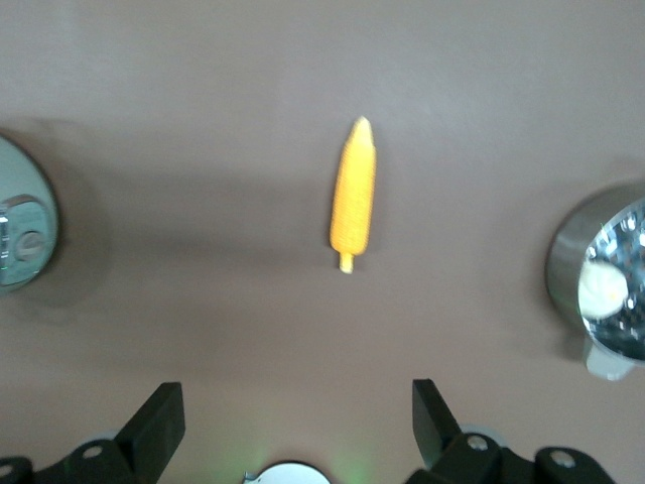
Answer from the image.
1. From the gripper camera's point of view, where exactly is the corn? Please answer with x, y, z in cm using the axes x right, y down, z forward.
(4.0, -6.5, 51.7)
